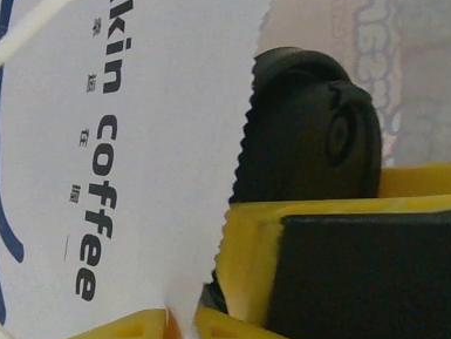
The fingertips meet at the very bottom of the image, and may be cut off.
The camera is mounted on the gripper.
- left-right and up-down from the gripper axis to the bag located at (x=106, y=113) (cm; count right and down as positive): -1.9, -2.9
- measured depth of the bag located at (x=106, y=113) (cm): 12.5
